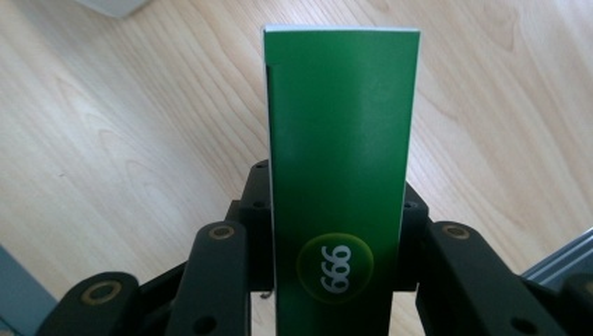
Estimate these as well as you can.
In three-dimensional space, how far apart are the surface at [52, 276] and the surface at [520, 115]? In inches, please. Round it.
16
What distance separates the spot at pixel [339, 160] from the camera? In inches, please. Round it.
3
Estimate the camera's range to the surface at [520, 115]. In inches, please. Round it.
9
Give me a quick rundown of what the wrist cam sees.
A black gripper has a green box between its jaws, with a round emblem containing white digits on the side facing the camera. Behind it is a light wood-grain surface. Grey objects are partly visible at the lower corners, and something pale is cut off at the top left.
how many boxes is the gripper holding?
Just one.
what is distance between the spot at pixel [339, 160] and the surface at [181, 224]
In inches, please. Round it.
8
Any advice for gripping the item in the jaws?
It looks like a thin carton, so keep the grip force light to avoid crushing it.
